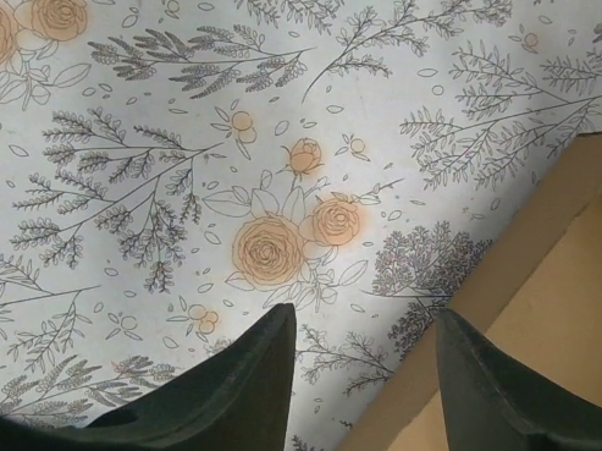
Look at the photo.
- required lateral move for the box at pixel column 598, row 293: right
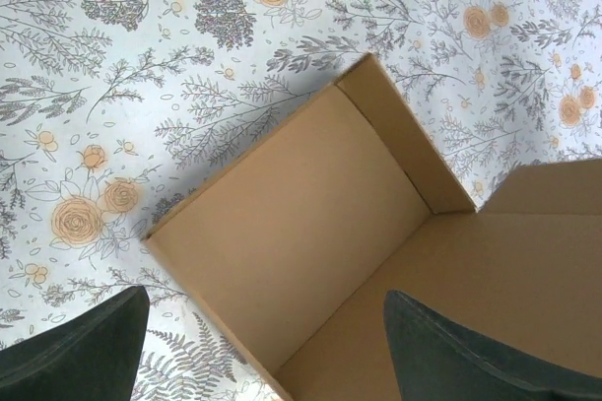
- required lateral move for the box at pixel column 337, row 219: right
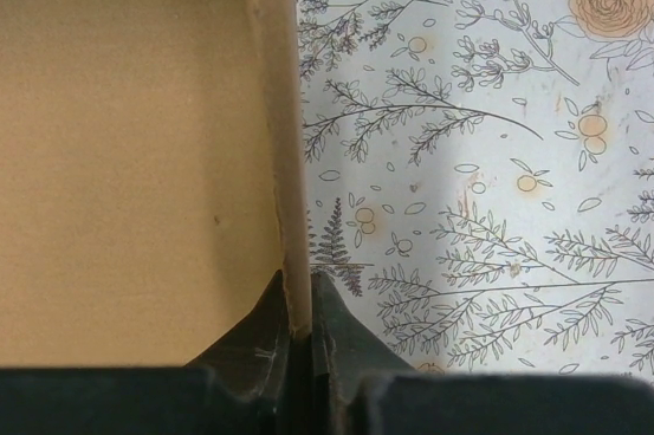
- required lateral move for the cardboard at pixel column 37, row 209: left
